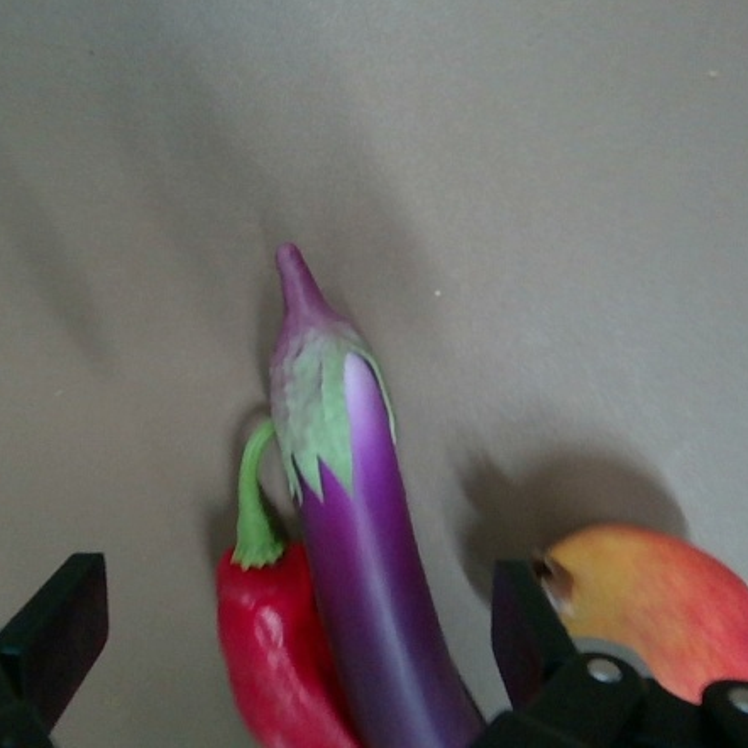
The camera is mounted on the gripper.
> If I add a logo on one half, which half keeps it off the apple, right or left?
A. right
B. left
B.
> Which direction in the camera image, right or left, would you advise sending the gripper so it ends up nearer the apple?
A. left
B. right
B.
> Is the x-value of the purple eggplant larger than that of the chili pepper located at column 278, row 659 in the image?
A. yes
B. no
A.
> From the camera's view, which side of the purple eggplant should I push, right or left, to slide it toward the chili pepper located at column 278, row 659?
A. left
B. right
B.
